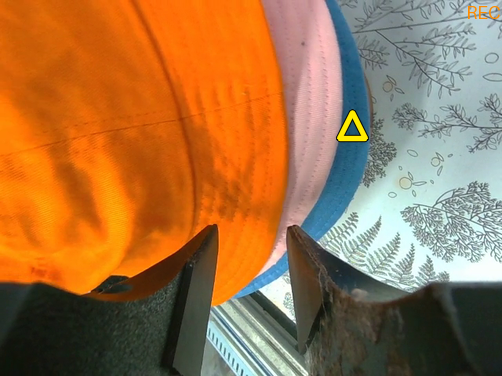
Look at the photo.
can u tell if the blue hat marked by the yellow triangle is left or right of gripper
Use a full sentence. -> Horizontally, the blue hat marked by the yellow triangle is offset from the gripper to the right.
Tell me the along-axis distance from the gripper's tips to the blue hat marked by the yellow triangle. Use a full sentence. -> The gripper's remaining advance to be level with the blue hat marked by the yellow triangle is 4.7 centimetres.
